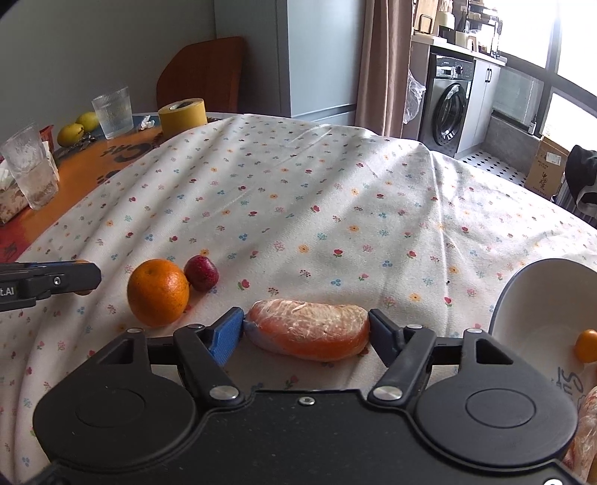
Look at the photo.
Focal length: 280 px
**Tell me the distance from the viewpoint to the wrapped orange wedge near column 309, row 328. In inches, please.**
Approximately 4.8 inches

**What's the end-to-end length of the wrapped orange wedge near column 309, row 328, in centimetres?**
Approximately 5.9 centimetres

